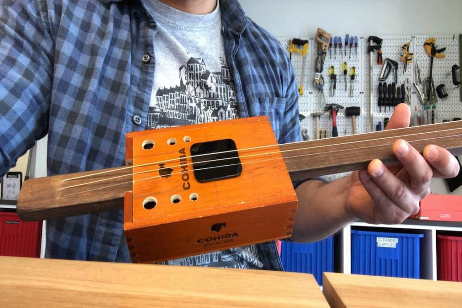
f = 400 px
Query: Quick one: the screwdriver @ [352, 80] or the hand tool on pegboard @ [371, 52], which is bigger?
Result: the hand tool on pegboard
Query: Give your best guess for how wide the yellow-handled tool @ [304, 54] is. Use meters.
Result: 0.13 m
Query: How far does the camera sit from the hammer @ [334, 116] in meters?
Result: 3.24 m
Query: Please, the length of the yellow-handled tool @ [304, 54] in meters?
Result: 0.46 m
Query: Width across the hammer @ [334, 116], please. Use meters.
Result: 0.11 m
